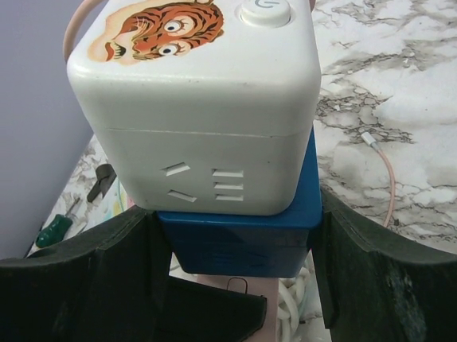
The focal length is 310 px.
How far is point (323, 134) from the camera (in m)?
0.35
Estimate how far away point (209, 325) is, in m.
0.14
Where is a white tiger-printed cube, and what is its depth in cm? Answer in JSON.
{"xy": [200, 79], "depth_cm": 6.3}
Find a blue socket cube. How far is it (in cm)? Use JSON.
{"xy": [263, 223], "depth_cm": 10.3}
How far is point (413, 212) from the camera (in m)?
0.28
